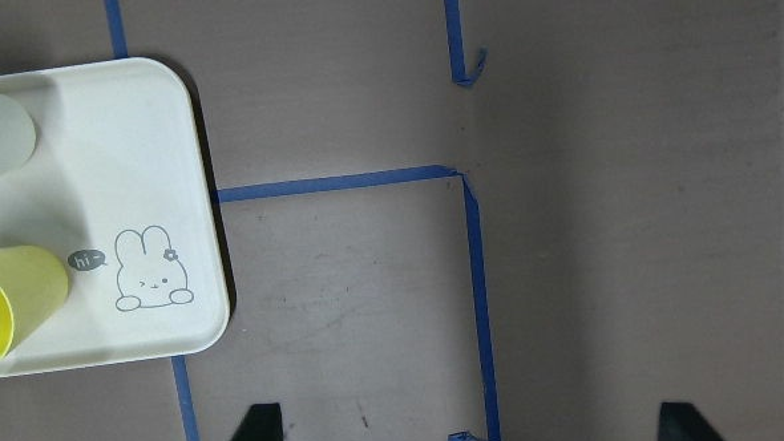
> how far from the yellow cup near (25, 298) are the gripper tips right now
About 37.0 centimetres
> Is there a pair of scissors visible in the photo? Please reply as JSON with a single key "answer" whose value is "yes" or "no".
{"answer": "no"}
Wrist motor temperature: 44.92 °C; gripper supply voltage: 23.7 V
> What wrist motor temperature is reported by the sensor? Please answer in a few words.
44.92 °C
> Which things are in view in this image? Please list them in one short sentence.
In view are a white tray with a rabbit drawing, a yellow cup, a round whitish object, strips of blue tape on a grey-brown surface, and dark gripper tips.
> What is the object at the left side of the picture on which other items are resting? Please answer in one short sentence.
It is a white tray with rounded corners.
